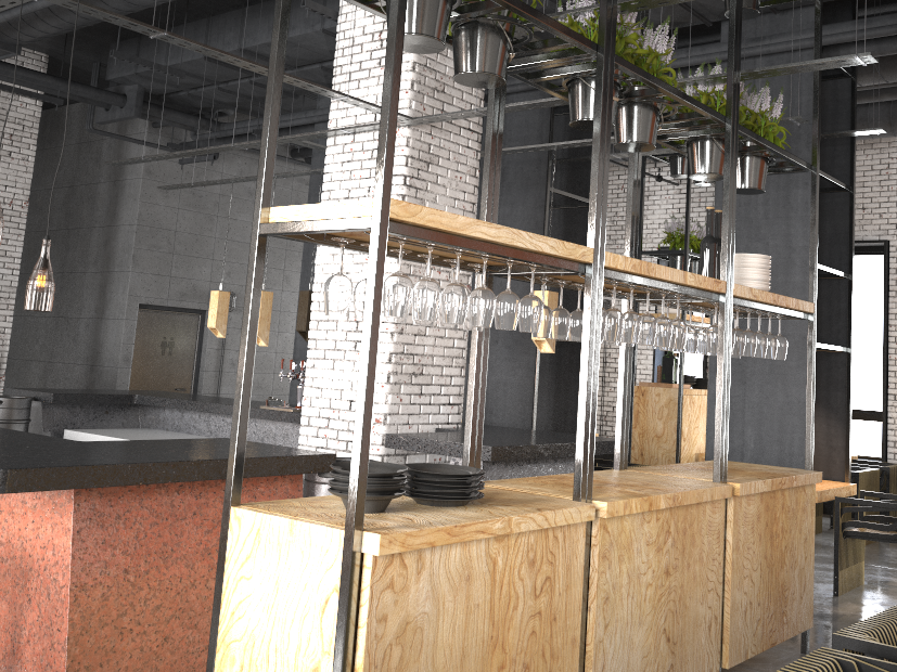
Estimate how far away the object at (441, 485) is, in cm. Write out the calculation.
Edges: (407, 484), (484, 485)
Physical span ≈ 27.9 cm
Apparent span = sqrt((484 - 407)^2 + (485 - 484)^2) = 77 px
Focal length ≈ 960 px
Depth = focal length * physical span / apparent span = 960 * 27.9 / 77 = 347.8 cm
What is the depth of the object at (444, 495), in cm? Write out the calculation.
Edges: (404, 494), (484, 495)
Physical span ≈ 28.6 cm
Apparent span = sqrt((484 - 404)^2 + (495 - 494)^2) = 80 px
Depth = focal length * physical span / apparent span = 960 * 28.6 / 80 = 343.2 cm
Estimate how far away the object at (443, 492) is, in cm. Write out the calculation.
Edges: (404, 493), (482, 493)
Physical span ≈ 27.9 cm
Apparent span = 482 - 404 = 78 px
Depth = focal length * physical span / apparent span = 960 * 27.9 / 78 = 343.4 cm
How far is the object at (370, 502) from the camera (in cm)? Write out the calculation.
Edges: (331, 488), (401, 494)
Physical span ≈ 23.5 cm
Apparent span = sqrt((401 - 331)^2 + (494 - 488)^2) = 70 px
Depth = focal length * physical span / apparent span = 960 * 23.5 / 70 = 322.3 cm
